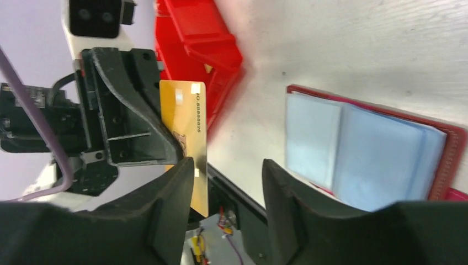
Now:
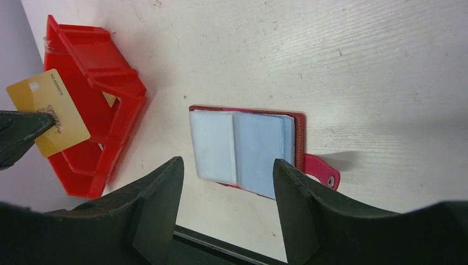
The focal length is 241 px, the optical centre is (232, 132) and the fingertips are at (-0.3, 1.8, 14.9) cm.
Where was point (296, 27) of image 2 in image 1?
out of view
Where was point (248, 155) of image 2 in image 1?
[354, 164]
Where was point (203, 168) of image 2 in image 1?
[292, 160]
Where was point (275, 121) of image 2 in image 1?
[408, 132]
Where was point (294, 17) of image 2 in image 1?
out of view
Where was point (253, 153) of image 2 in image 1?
[361, 164]
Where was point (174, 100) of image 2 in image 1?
[271, 75]
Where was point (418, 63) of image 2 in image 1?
out of view
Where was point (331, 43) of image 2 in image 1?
out of view
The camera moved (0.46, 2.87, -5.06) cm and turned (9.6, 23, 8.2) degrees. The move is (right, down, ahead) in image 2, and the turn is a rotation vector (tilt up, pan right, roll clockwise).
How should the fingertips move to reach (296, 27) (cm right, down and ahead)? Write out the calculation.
Match in image 1: out of view, so can't triangulate
Depth by eye ≈ 21.4 cm
Right of the camera = (x - centre x) × depth / focal length = (296 - 232) × 21.4 / 241 = 5.7 cm
Down from the camera = (y - centre y) × depth / focal length = (27 - 132) × 21.4 / 241 = -9.3 cm
Offset = (right, down, depth) - fingertips = (5.7, -9.3, 21.4) - (-0.3, 1.8, 14.9) = (6.0, -11.1, 6.5) cm
Is that point where the fingertips would close? no
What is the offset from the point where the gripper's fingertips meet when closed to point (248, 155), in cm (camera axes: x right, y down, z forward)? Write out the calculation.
Match in image 1: (354, 164)
Lens distortion: small
Corrected for the turn = (354, 164) rotated by (-9.6, -23, -8.2) degrees = (256, 191)
Parallax in y = 191 - 155 = 36 px
Pixels from centre = 191 - 132 = 59 px
Depth = (focal length × move down - pixels from centre × move ahead) / parallax = (241 × 2.87 - 59 × (-5.06)) / 36 = (691.67 - (-298.54)) / 36 = 990.21 / 36 = 27.5 cm
Right of the camera = (x - centre x) × depth / focal length = (248 - 232) × 27.5 / 241 = 1.8 cm
Down from the camera = (y - centre y) × depth / focal length = (155 - 132) × 27.5 / 241 = 2.6 cm
Offset = (right, down, depth) - fingertips = (1.8, 2.6, 27.5) - (-0.3, 1.8, 14.9) = (2.1, 0.8, 12.6) cm
Is that point where the fingertips would close? no
